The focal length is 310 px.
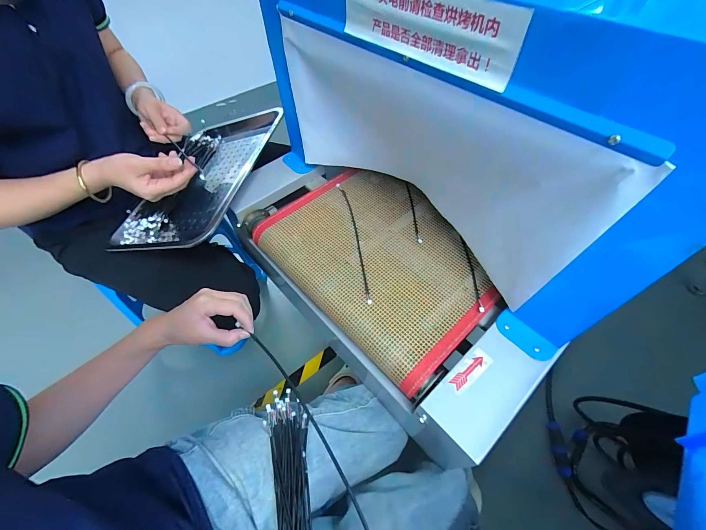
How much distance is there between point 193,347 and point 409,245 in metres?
0.851

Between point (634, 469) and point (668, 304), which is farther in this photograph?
point (668, 304)

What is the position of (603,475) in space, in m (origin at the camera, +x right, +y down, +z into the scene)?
(0.642, 0.540, 0.794)

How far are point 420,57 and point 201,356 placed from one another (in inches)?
41.27

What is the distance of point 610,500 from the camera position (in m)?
0.763

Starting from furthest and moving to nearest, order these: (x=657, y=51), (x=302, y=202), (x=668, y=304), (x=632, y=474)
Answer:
(x=668, y=304)
(x=632, y=474)
(x=302, y=202)
(x=657, y=51)

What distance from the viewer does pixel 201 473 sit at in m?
0.394

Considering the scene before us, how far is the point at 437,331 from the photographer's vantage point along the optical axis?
1.466 ft

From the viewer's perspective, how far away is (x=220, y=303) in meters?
0.358

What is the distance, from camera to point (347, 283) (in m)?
0.505

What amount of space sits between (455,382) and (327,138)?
18.25 inches

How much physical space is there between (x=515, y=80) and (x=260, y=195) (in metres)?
0.464

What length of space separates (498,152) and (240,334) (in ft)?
1.196

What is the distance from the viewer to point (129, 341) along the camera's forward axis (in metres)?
0.360

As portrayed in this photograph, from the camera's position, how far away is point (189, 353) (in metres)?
1.022

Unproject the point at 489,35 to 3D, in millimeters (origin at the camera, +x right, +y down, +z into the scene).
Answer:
(117, -197, 265)

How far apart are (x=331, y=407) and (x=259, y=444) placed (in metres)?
0.128

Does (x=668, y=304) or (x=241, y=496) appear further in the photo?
(x=668, y=304)

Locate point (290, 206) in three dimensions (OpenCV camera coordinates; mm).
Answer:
(-120, -113, 599)

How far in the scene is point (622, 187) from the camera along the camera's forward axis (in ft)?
0.835

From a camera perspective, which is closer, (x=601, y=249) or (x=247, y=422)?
(x=601, y=249)

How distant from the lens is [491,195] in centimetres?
40.9

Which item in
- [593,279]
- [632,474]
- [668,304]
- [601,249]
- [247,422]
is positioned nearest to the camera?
[601,249]
